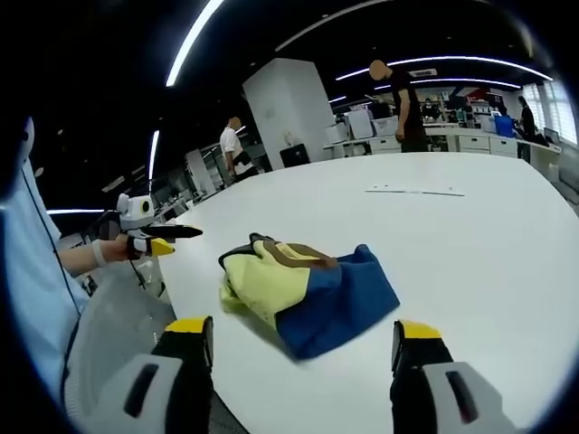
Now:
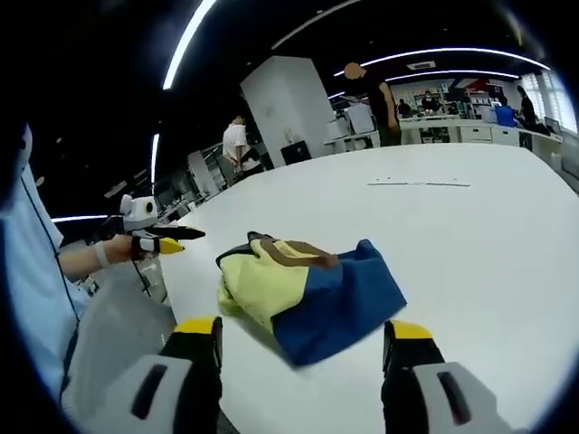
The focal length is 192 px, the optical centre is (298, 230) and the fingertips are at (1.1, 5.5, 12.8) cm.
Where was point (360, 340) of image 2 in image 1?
[357, 336]
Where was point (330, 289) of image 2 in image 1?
[329, 288]
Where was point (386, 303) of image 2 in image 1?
[381, 303]
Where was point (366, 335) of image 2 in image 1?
[363, 332]
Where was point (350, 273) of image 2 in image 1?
[348, 275]
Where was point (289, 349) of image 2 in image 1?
[292, 344]
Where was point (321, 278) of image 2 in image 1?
[320, 279]
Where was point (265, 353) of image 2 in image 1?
[267, 349]
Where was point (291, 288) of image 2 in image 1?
[294, 288]
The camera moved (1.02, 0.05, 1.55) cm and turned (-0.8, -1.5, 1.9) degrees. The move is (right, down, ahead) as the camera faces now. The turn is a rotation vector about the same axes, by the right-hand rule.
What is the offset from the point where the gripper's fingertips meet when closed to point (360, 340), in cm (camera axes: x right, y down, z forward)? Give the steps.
Same point in image 1: (357, 336)
Lens distortion: too large to triangulate
Depth by eye ≈ 16.0 cm
Right of the camera ≈ 6.1 cm
Down from the camera ≈ 10.8 cm
From the fingertips = (right, down, depth) - fingertips = (6.1, 10.8, 16.0) - (1.1, 5.5, 12.8) = (5.0, 5.3, 3.2) cm
Would closing now pinch that exact spot? no
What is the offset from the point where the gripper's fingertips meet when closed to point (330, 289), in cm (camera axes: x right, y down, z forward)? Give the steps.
Same point in image 1: (329, 288)
Lens distortion: small
Without the rotation = (329, 288) rotated by (0.8, 1.5, -1.9) degrees = (336, 284)
Shift in x = 336 - 330 = 6 px, too small to triangulate
Depth by eye ≈ 20.3 cm
Right of the camera ≈ 3.5 cm
Down from the camera ≈ 6.5 cm
From the fingertips = (right, down, depth) - fingertips = (3.5, 6.5, 20.3) - (1.1, 5.5, 12.8) = (2.4, 1.0, 7.5) cm
Would closing now pinch that exact spot? no
